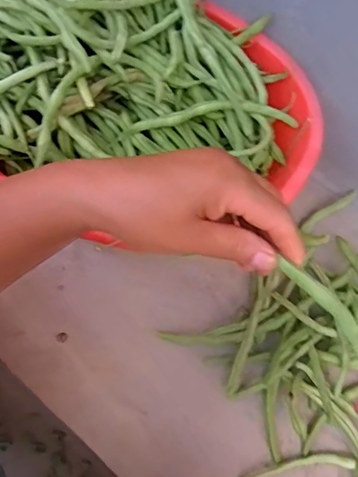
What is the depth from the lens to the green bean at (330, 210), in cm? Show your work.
Edge pixels: (300, 230), (355, 191)
Real size across the view: about 8.2 cm
Size in the image = sqrt((355 - 300)^2 + (230 - 191)^2) = 67 px
Focal length: about 480 px
Depth = focal length * real size / size in the image = 480 * 8.2 / 67 = 58.7 cm
